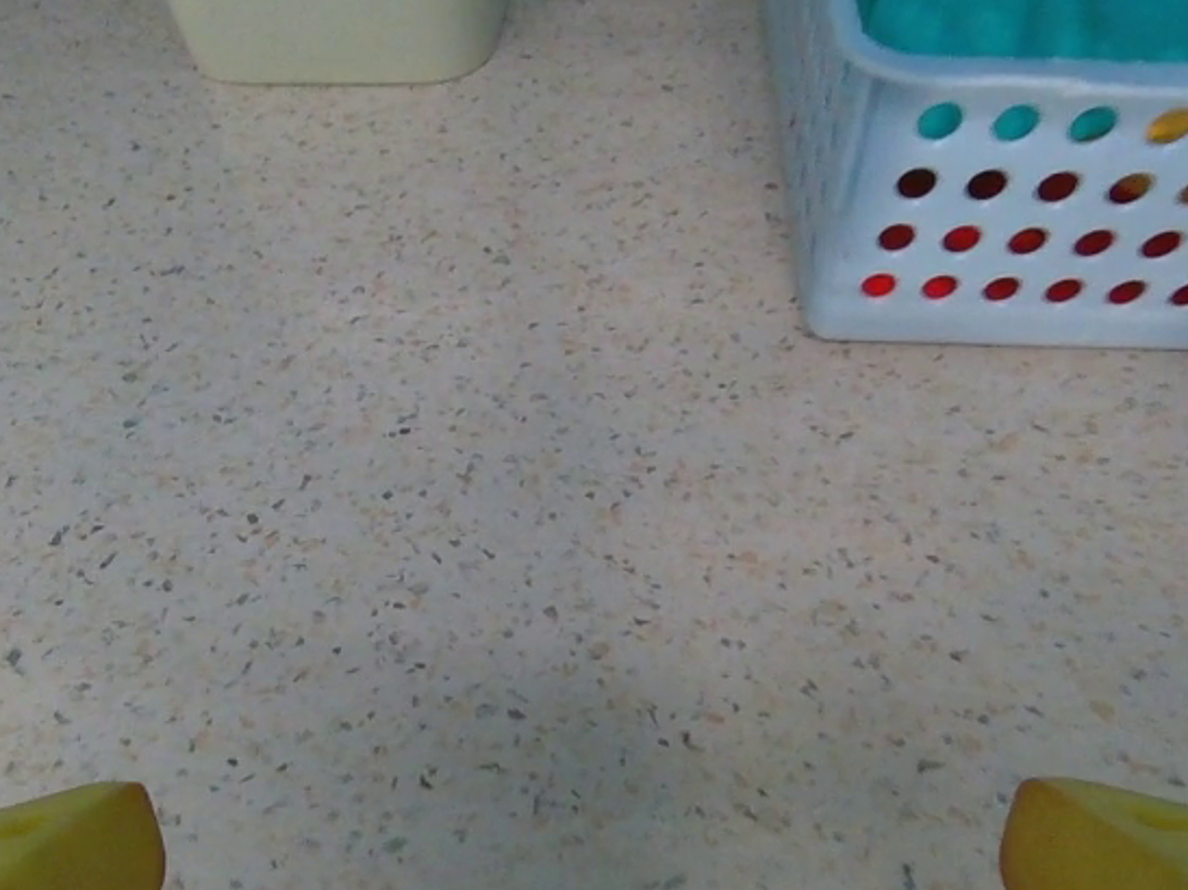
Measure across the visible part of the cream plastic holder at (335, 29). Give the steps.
True size ~ 11.6 cm
Edge pixels: (181, 33), (500, 33)
Size in the image = 500 - 181 = 319 px
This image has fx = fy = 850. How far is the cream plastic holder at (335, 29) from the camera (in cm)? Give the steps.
Depth = focal length * true size / size in the image = 850 * 11.6 / 319 = 30.9 cm
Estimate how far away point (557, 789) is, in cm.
16.6
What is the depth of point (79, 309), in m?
0.251
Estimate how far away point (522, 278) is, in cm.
25.0
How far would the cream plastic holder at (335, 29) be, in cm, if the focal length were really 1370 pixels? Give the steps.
Depth = focal length * true size / size in the image = 1370 * 11.6 / 319 = 49.8 cm
